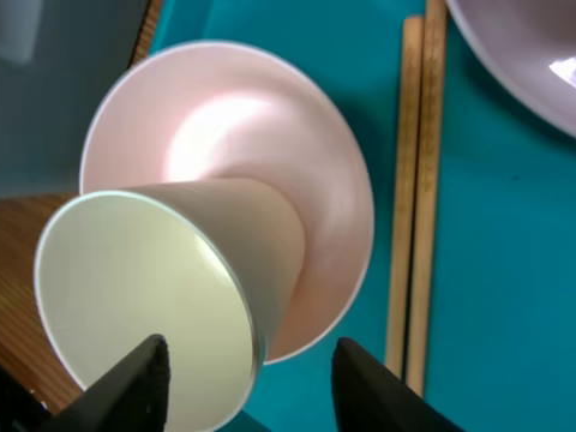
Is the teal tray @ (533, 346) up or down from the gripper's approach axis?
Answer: down
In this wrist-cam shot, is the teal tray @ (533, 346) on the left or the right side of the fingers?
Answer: right
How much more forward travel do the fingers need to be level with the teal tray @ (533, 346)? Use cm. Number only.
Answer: 4.7
